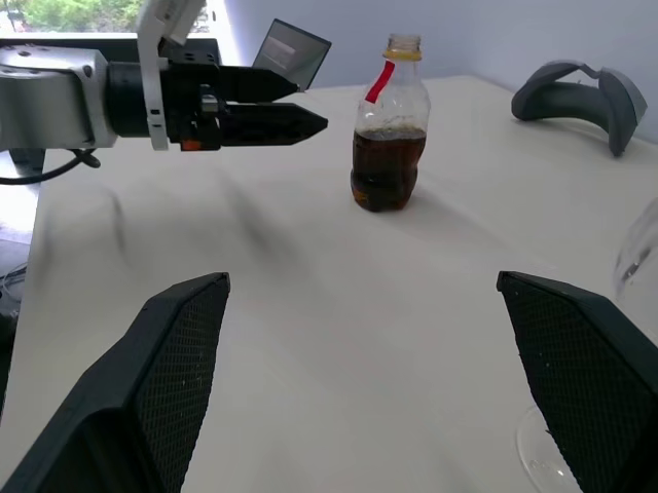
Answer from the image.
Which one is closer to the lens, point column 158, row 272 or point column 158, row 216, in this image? point column 158, row 272
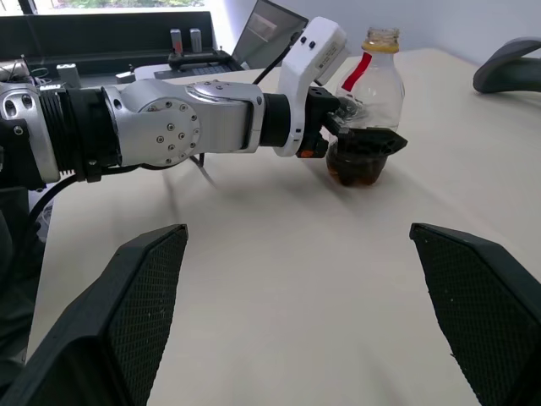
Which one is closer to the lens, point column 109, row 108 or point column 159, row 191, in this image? point column 109, row 108
